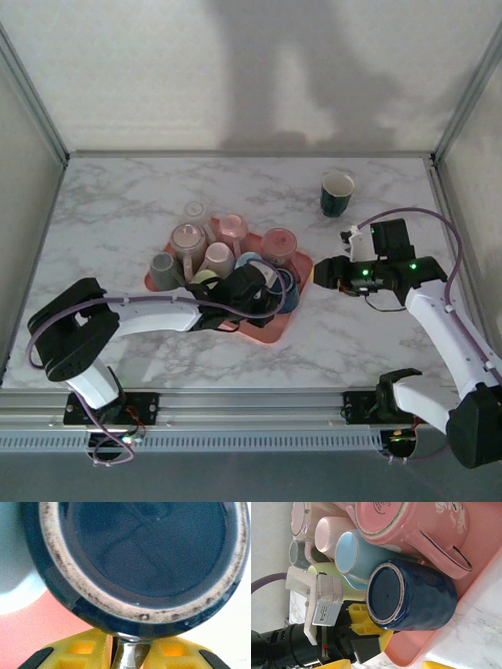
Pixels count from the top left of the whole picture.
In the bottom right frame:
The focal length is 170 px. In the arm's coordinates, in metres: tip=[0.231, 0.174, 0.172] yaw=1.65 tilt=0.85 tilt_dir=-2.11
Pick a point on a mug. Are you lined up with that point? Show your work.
Mug: at (415, 598)
Where the gripper would land if lowered straight down: (473, 634)
Gap right in the picture: about -0.030 m
Gap up in the picture: about 0.043 m
Picture right, in the arm's axes = (cos(yaw), sin(yaw)) = (cos(1.65), sin(1.65)) = (-0.079, 0.997)
Picture up, in the arm's axes = (-sin(yaw), cos(yaw)) = (-0.997, -0.079)
Move = gap right * picture right + gap up * picture up = -0.030 * (-0.079, 0.997) + 0.043 * (-0.997, -0.079) = (-0.041, -0.033) m
Target = tip + move = (0.231, 0.174) + (-0.041, -0.033) = (0.190, 0.141) m
Length of the move = sqrt((-0.041)^2 + (-0.033)^2) = 0.053 m
Lined up (within 0.02 m)? 0.053 >= 0.02, so no
